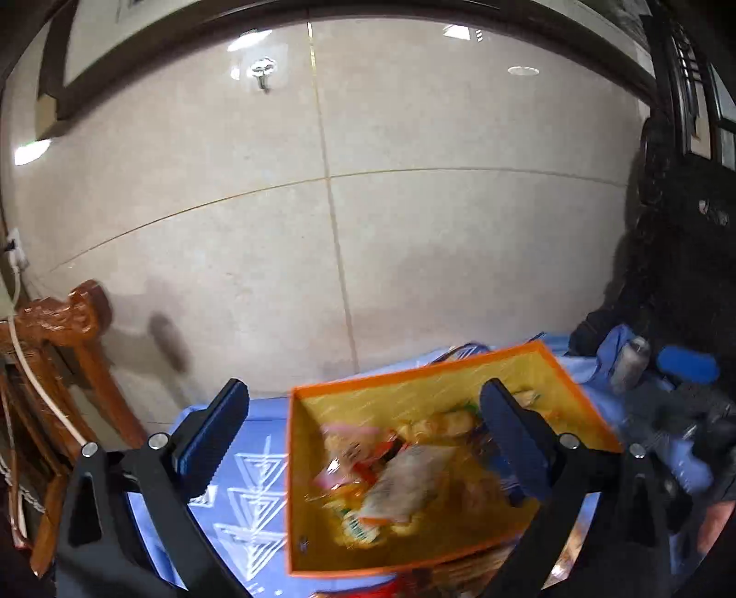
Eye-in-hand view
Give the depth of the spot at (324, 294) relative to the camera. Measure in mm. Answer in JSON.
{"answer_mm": 365}
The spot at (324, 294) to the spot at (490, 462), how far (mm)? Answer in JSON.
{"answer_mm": 313}
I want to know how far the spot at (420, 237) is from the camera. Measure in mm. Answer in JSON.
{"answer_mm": 340}
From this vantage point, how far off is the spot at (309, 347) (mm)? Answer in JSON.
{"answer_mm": 407}
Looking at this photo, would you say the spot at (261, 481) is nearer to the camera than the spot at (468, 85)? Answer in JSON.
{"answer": false}
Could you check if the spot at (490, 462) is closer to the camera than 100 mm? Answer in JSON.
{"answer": false}
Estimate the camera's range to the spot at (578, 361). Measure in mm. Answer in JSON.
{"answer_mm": 382}
